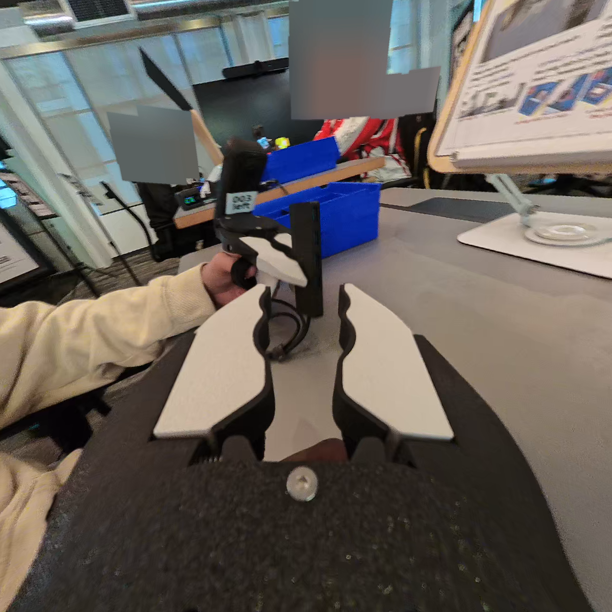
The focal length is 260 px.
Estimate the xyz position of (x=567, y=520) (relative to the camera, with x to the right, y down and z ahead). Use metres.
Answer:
(0.134, 0.110, 0.132)

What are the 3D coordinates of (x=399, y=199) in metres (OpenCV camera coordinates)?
(0.276, -0.314, 0.758)

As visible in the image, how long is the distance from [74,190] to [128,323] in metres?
5.19

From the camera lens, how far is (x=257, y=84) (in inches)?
131.39

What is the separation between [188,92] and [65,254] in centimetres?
366.8

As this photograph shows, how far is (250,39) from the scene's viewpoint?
3.85 metres

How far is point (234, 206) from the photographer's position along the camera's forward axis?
0.32 meters

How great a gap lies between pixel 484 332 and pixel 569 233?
0.24 metres

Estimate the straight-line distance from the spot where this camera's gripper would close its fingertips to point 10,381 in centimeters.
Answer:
40.4

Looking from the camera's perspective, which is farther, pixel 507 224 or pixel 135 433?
pixel 507 224

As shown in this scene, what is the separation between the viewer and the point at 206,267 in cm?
34.4

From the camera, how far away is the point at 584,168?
0.25 m

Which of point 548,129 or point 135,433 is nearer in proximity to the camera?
point 135,433

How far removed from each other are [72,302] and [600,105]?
0.64m

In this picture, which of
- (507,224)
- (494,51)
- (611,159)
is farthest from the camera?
(507,224)

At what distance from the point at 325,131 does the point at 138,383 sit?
55.66 inches

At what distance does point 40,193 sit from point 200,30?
3280 mm

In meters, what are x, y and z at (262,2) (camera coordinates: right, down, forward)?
(-0.596, -4.124, 3.491)

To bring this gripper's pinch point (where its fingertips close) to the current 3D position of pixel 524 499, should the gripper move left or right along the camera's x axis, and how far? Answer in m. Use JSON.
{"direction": "right", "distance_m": 0.044}

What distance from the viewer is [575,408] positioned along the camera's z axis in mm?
176

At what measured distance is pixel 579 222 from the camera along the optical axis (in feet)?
1.26

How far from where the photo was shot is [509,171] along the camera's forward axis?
309 mm

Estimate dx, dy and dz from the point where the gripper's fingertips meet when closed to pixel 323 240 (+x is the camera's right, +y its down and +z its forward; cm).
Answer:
(3.4, -11.4, 33.9)

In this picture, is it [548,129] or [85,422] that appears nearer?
[548,129]

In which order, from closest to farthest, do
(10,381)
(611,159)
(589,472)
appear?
(589,472)
(611,159)
(10,381)

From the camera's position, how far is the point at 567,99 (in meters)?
0.26

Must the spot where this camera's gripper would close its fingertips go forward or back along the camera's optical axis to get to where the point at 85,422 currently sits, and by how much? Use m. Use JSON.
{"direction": "forward", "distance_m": 0.302}
